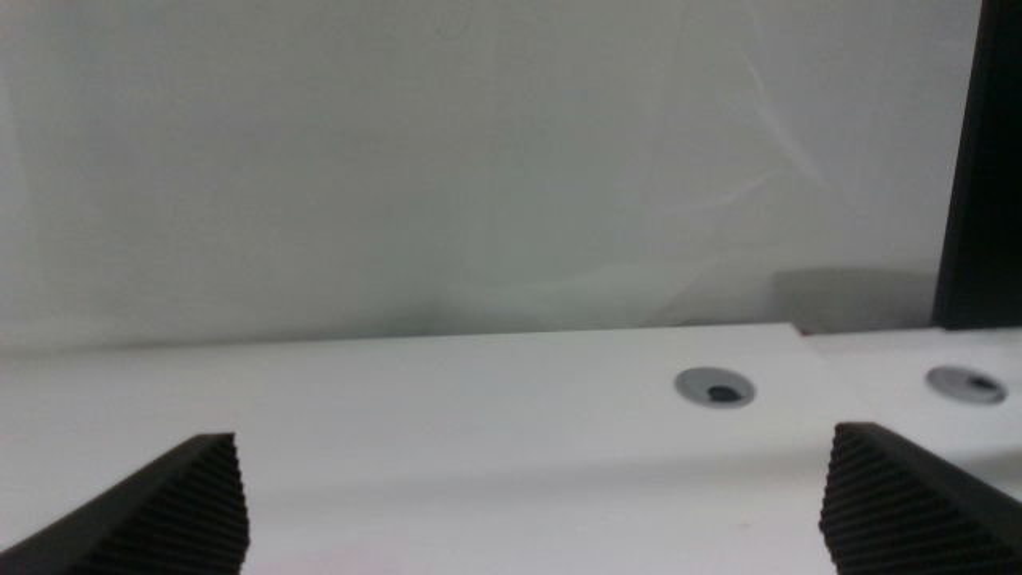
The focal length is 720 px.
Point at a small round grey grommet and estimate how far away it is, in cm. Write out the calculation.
Position in the image: (719, 388)
Edge pixels: (676, 388), (752, 388)
Apparent size = 752 − 676 = 76 px
Actual size ≈ 5.7 cm
Depth = focal length × actual size ÷ apparent size = 720 × 5.7 ÷ 76 = 54.0 cm
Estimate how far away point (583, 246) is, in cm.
62.3
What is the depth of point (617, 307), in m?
0.65
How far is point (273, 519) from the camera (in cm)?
38.3
